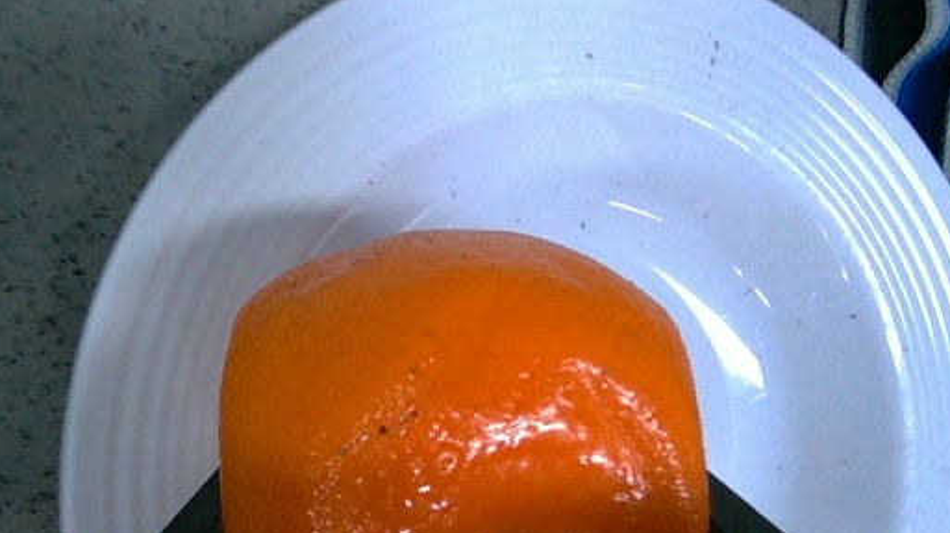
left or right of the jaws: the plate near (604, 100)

Should be right.

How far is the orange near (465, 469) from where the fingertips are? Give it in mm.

30 mm away.

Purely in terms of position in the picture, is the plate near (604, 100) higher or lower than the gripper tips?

In the picture, the plate near (604, 100) appears higher than the gripper tips.

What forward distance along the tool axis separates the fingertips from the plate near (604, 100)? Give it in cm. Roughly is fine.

Still 9 cm.

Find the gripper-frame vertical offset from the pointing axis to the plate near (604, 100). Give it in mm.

Shift 29 mm up.

